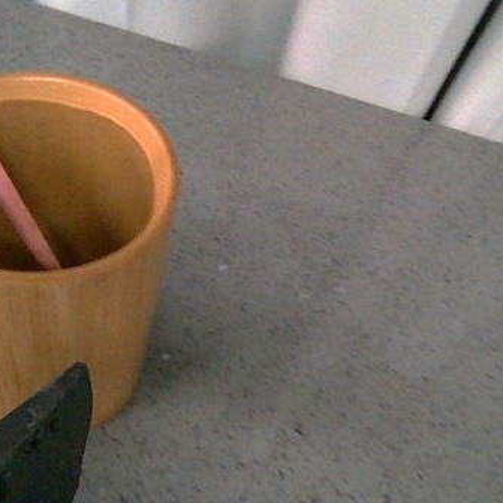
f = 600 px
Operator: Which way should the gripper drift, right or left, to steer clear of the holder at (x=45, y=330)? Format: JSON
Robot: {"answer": "right"}
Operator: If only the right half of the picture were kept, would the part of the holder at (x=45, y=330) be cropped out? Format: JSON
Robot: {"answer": "yes"}
